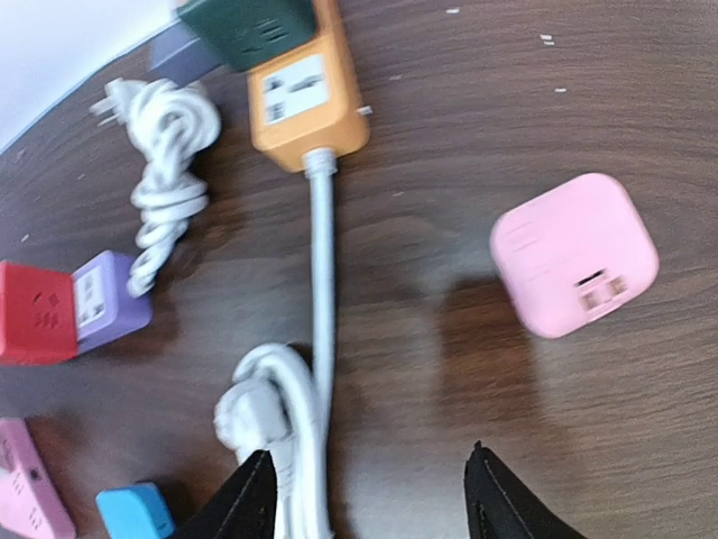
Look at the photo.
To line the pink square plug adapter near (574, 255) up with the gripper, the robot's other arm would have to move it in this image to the left.
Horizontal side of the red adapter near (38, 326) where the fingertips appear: right
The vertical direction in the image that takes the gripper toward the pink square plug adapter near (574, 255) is up.
